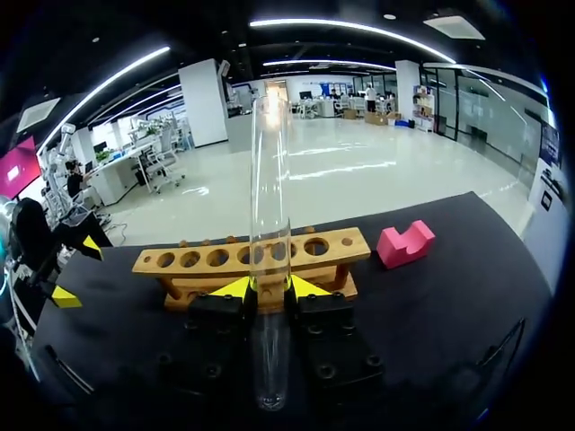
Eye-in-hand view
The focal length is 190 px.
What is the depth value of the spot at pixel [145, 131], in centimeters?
It's 343.2 centimeters away.

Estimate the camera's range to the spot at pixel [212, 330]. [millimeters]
66 millimeters.

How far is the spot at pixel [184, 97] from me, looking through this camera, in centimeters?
388.2 centimeters from the camera.

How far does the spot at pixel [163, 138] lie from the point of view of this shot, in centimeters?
265.3 centimeters.

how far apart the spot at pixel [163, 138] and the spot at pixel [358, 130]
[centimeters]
Approximately 440.5 centimeters.

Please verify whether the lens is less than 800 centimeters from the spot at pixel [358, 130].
Yes

